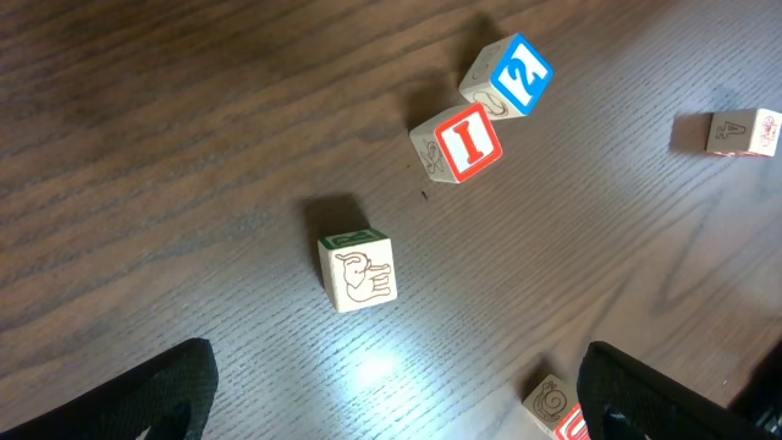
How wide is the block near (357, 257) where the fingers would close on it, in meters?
0.032 meters
